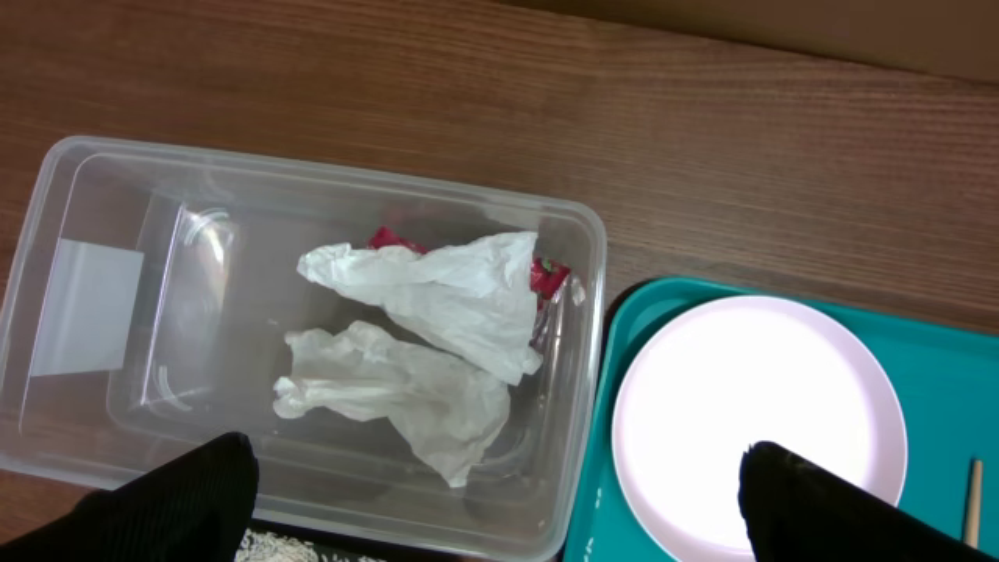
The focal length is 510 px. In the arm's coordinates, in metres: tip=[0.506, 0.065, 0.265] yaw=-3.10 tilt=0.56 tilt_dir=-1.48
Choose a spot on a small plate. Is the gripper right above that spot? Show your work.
Small plate: pixel (754, 372)
Spot straight below the gripper: (509, 374)
Error right in the image ≈ 0.167 m
Error up in the image ≈ 0.000 m
Image right, in the arm's axes = (cos(yaw), sin(yaw)) = (cos(-3.10), sin(-3.10)) = (-0.999, -0.042)
Image up, in the arm's axes = (-sin(yaw), cos(yaw)) = (0.042, -0.999)
Move = error right × image right + error up × image up = 0.167 × (-0.999, -0.042) + 0.000 × (0.042, -0.999) = (-0.167, -0.007) m
Goal = tip + move = (0.506, 0.065) + (-0.167, -0.007) = (0.339, 0.058) m
Length of the move = √((-0.167)² + (-0.007)²) = 0.167 m
Lined up (within 0.02 m)? 0.167 ≥ 0.02, so no
